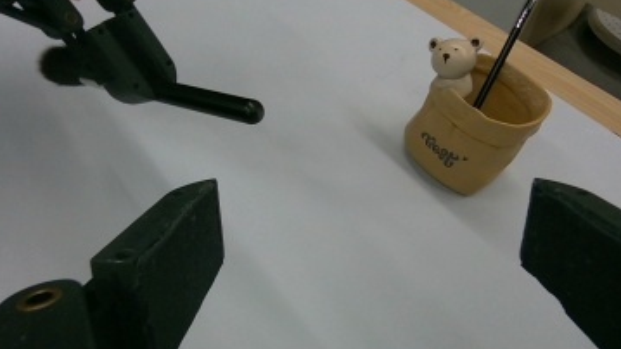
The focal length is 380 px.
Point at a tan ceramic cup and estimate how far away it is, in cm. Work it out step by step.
Position in the image: (464, 140)
Edge pixels: (431, 173), (518, 69)
Apparent span = √((518 − 431)² + (173 − 69)²) = 136 px
Physical span ≈ 9.6 cm
Depth = focal length × physical span / apparent span = 380 × 9.6 / 136 = 26.8 cm
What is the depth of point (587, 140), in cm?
34.5
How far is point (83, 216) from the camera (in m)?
0.242
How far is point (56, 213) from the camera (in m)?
0.241
